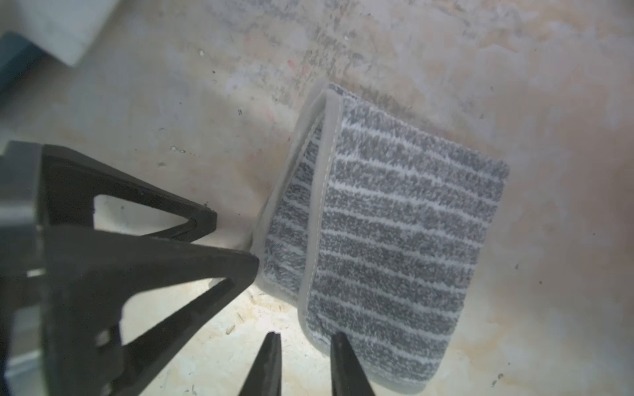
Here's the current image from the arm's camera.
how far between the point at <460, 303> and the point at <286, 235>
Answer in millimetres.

Approx. 111 mm

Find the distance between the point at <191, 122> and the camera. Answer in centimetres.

Approx. 15.4 cm

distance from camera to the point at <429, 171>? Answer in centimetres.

Approx. 12.6 cm

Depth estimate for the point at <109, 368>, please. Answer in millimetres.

Approx. 64 mm

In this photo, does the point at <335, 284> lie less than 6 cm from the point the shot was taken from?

No

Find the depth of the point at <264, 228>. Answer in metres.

Approx. 0.139 m

